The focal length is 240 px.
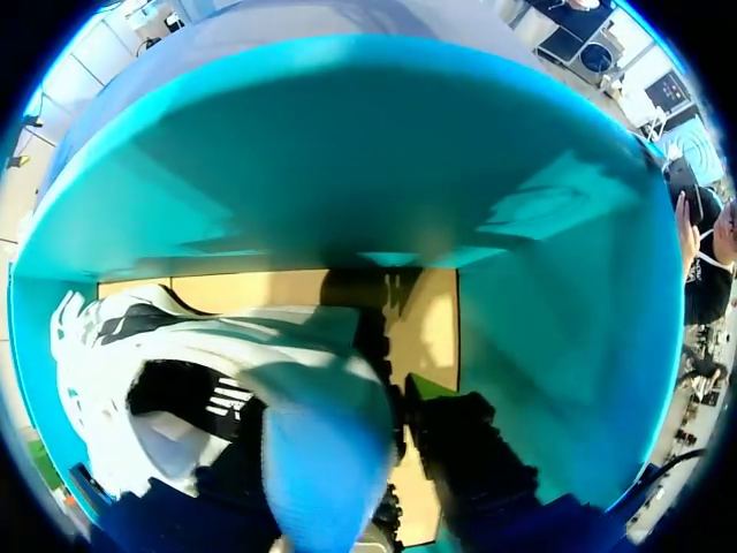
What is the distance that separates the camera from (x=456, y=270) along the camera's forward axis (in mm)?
150

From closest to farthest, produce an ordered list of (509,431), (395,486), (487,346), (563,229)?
(563,229) → (509,431) → (487,346) → (395,486)

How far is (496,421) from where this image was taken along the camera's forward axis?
0.095 meters

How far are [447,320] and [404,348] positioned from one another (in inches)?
1.28

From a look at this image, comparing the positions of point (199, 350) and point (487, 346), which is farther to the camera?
point (487, 346)

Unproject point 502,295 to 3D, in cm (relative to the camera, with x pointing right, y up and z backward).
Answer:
(6.2, -0.6, -9.9)

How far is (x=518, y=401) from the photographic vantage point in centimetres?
8.0

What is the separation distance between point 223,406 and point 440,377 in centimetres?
13.3

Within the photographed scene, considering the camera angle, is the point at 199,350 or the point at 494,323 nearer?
the point at 199,350

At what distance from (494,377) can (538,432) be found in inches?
1.64

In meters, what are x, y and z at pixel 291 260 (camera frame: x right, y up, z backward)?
(-0.038, 0.011, -0.119)

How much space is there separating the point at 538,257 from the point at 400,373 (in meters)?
0.108

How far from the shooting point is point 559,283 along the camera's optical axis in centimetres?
6.1

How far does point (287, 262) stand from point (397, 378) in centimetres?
9.7

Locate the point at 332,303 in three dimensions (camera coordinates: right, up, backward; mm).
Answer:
(-21, -13, -148)

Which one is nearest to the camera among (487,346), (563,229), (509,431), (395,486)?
(563,229)

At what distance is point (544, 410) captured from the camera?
0.205 feet

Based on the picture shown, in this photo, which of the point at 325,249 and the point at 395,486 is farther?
the point at 395,486

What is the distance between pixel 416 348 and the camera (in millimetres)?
148

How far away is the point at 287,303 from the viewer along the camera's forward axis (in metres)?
0.147

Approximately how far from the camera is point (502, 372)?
0.096 metres

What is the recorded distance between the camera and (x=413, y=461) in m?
0.142

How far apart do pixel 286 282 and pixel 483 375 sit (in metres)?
0.129
